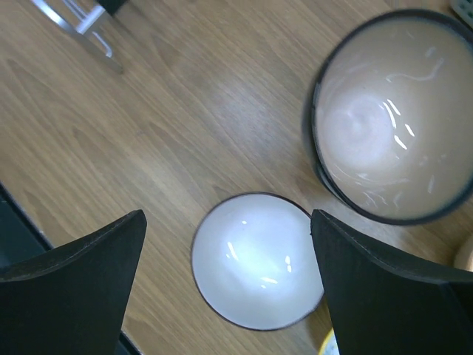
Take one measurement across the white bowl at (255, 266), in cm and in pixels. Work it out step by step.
Real size: about 11.0 cm
Edges: (241, 195), (267, 329)
Apparent size = sqrt((267 - 241)^2 + (329 - 195)^2) = 136 px
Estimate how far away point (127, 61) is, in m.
0.319
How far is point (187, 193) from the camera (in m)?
0.308
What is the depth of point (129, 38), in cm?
31.9
